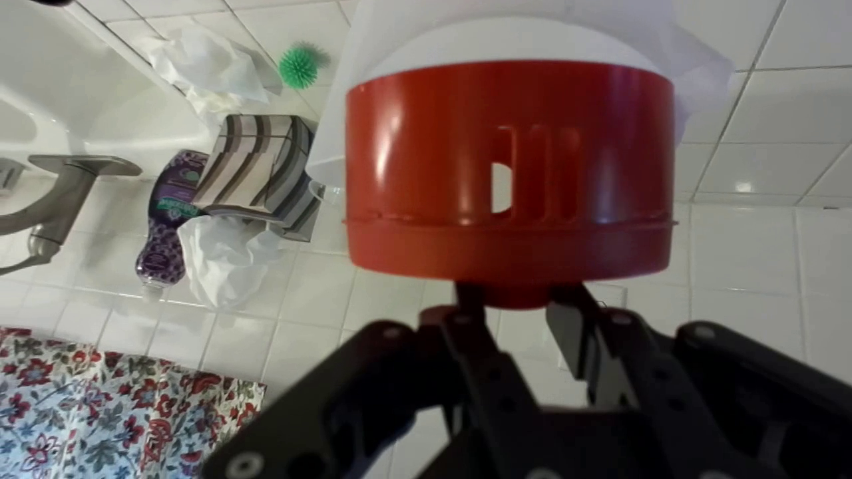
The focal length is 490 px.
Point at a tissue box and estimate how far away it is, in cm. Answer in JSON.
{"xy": [246, 166], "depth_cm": 60.2}
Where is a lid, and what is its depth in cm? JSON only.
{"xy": [426, 153], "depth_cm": 13.4}
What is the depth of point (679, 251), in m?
0.62
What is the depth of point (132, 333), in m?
0.83
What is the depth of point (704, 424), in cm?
8.2
